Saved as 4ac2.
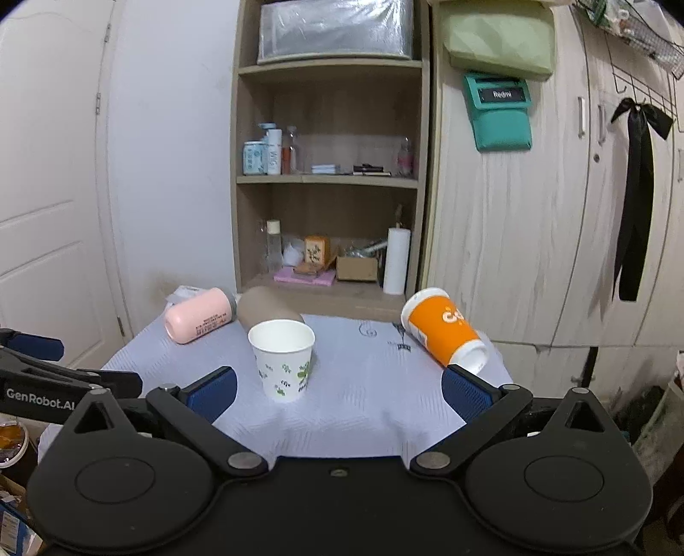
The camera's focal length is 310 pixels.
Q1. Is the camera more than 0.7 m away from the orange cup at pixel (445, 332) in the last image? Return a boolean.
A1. false

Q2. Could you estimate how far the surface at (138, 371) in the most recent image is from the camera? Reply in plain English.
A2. It's about 0.373 m away.

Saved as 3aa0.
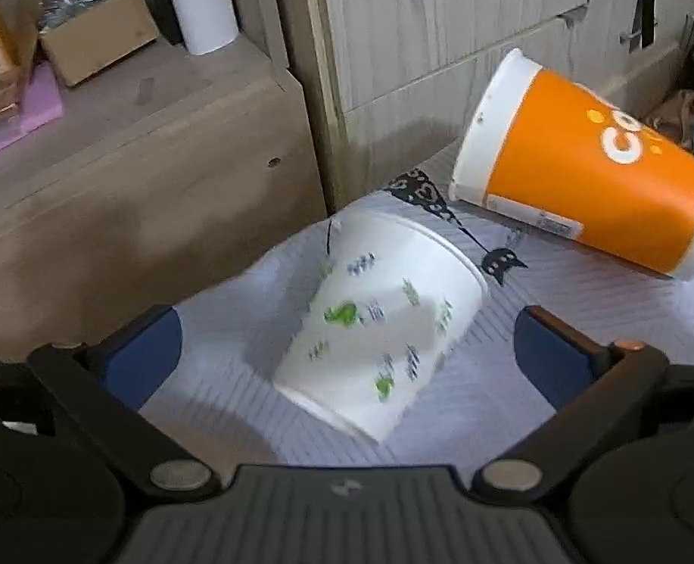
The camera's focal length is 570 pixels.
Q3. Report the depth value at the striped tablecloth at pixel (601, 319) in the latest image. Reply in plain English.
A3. Somewhere near 0.263 m.

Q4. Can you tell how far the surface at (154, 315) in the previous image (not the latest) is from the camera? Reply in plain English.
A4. Depth: 1.430 m.

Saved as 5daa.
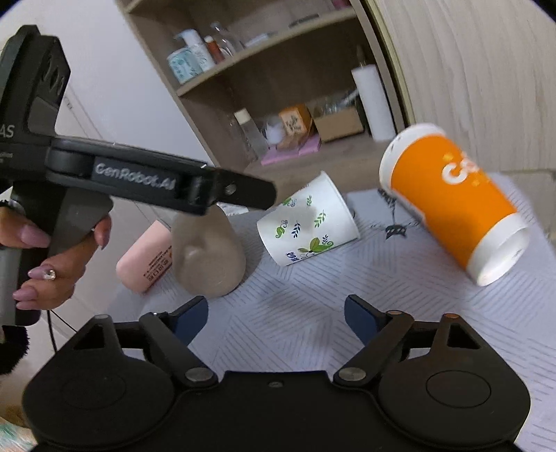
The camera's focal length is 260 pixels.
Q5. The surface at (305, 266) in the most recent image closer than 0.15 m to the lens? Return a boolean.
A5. false

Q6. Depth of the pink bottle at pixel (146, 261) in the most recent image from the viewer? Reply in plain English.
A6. 0.326 m from the camera.

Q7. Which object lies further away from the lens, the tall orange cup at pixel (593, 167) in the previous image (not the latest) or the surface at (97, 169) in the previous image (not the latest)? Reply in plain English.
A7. Farther: the surface at (97, 169) in the previous image (not the latest)

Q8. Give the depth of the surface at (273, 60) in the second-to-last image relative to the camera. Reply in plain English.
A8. Roughly 0.522 m from the viewpoint.

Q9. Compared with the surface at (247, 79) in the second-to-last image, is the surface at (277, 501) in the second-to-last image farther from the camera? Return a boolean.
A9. false

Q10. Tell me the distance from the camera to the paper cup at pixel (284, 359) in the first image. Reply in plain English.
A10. I'd say 0.324 m.

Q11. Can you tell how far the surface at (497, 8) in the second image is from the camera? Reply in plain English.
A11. Looks like 0.540 m.

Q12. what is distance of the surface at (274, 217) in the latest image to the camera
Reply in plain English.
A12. The surface at (274, 217) in the latest image sits about 0.233 m away.

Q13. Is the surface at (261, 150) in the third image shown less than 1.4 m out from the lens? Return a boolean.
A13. true

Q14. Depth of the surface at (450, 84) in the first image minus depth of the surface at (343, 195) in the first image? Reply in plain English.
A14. -0.465 m, approximately.

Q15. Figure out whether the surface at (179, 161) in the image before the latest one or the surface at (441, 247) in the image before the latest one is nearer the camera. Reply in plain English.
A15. the surface at (441, 247) in the image before the latest one

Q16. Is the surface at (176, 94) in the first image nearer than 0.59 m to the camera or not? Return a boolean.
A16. false

